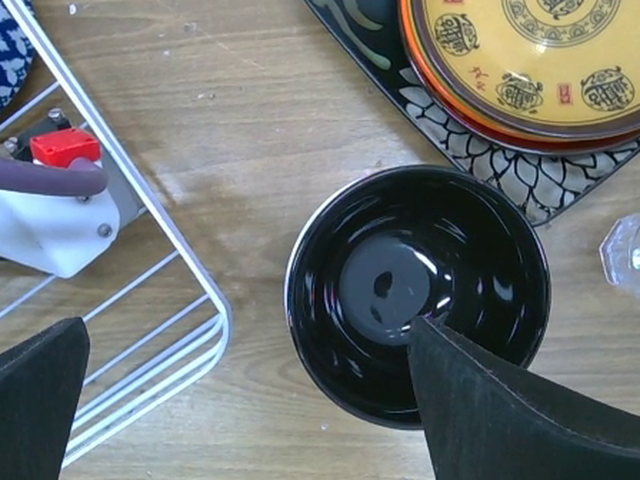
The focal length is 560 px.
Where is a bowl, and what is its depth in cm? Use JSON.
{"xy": [415, 240], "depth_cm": 27.9}
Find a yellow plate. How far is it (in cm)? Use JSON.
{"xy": [567, 22], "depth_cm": 27.1}
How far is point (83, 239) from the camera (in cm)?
22.4
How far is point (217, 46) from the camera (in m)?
0.326
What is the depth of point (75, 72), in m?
0.337
